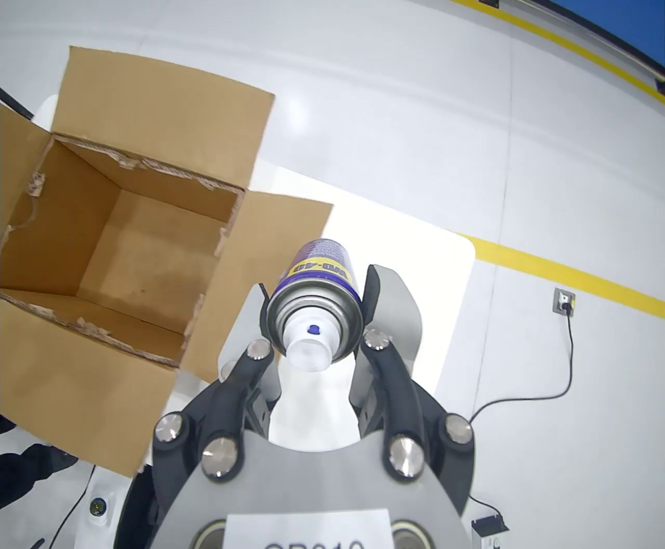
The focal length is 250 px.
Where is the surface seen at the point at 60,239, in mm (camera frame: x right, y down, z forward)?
(-427, -56, 383)

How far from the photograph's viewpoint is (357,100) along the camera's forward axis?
4.134ft

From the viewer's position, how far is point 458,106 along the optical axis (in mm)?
1307

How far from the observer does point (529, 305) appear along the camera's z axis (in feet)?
3.559

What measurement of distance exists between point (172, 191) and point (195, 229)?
3.52 inches

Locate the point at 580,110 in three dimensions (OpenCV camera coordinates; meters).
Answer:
(1.593, -1.023, 1.391)

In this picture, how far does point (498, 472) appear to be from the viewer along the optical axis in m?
0.928

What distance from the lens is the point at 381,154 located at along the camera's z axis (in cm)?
120.1

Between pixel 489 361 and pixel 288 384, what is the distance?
0.952 m

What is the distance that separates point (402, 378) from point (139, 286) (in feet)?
1.682

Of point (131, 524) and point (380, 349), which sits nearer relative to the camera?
point (380, 349)

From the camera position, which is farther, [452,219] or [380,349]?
[452,219]

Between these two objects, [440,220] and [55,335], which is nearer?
[55,335]

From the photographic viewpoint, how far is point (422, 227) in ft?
1.645

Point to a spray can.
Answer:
(321, 269)

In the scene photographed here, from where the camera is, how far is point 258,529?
48mm

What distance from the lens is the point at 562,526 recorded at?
905 mm

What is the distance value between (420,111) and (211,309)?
4.842 feet
